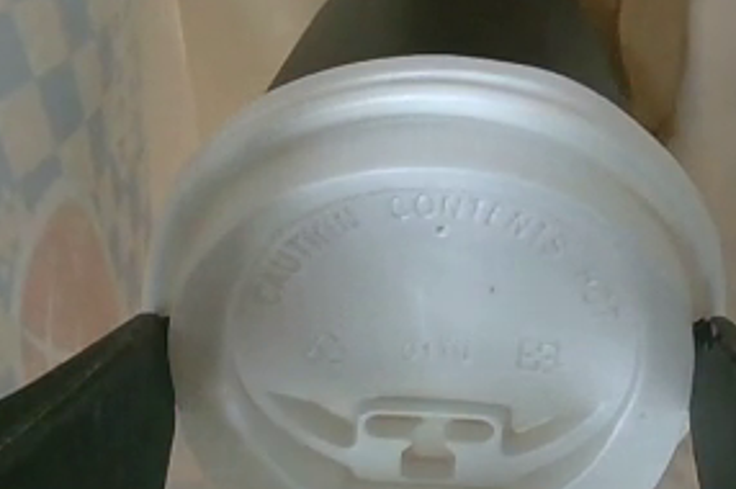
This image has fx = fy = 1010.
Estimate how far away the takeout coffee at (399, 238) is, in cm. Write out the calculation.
Actual size ≈ 7.5 cm
Endpoints: (243, 113), (670, 457)
Apparent size = √((670 − 243)² + (457 − 113)²) = 548 px
Distance from the camera = focal length × actual size / apparent size = 1010 × 7.5 / 548 = 13.8 cm
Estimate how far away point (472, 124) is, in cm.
12.7
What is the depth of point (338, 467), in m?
0.146
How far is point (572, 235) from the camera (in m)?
0.127
